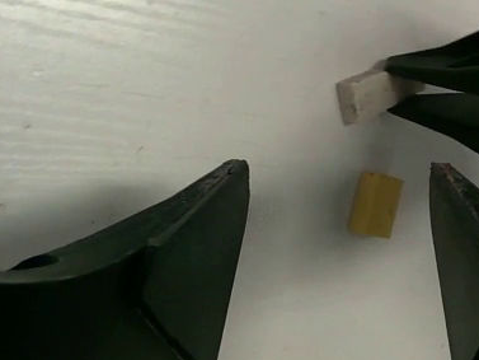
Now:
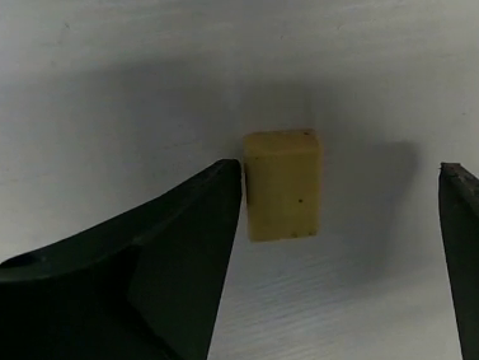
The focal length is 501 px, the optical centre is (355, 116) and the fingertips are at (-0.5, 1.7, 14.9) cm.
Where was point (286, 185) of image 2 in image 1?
[375, 204]
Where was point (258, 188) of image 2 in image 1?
[363, 204]
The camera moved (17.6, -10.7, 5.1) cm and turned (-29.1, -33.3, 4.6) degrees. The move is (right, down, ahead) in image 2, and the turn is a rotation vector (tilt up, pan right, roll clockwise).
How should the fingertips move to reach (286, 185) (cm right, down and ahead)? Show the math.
Same point in image 1: (375, 204)
Lens distortion: small
Corrected for the turn = (375, 204) rotated by (29.1, 33.3, -4.6) degrees = (729, -95)
Disparity in x = 729 − 286 = 443 px
Pixels from centre = 729 − 355 = 374 px
Depth = (focal length × move right − pixels from centre × move ahead) / disparity = (501 × 17.6 − 374 × 5.1) / 443 = (8817.6 − 1907.4) / 443 = 6910.2 / 443 = 15.6 cm
Right of the camera = (x − centre x) × depth / focal length = (286 − 355) × 15.6 / 501 = -2.1 cm
Down from the camera = (y − centre y) × depth / focal length = (185 − 116) × 15.6 / 501 = 2.1 cm
From the fingertips = (right, down, depth) − fingertips = (-2.1, 2.1, 15.6) − (-0.5, 1.7, 14.9) = (-1.6, 0.4, 0.7) cm
Between the fingers? yes
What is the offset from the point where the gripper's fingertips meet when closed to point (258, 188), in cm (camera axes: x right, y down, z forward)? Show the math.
Same point in image 1: (363, 204)
Lens distortion: small
Corrected for the turn = (363, 204) rotated by (29.1, 33.3, -4.6) degrees = (710, -92)
Disparity in x = 710 − 258 = 452 px
Pixels from centre = 710 − 355 = 355 px
Depth = (focal length × move right − pixels from centre × move ahead) / disparity = (501 × 17.6 − 355 × 5.1) / 452 = (8817.6 − 1810.5) / 452 = 7007.1 / 452 = 15.5 cm
Right of the camera = (x − centre x) × depth / focal length = (258 − 355) × 15.5 / 501 = -3.0 cm
Down from the camera = (y − centre y) × depth / focal length = (188 − 116) × 15.5 / 501 = 2.2 cm
From the fingertips = (right, down, depth) − fingertips = (-3.0, 2.2, 15.5) − (-0.5, 1.7, 14.9) = (-2.5, 0.5, 0.6) cm
Between the fingers? maybe
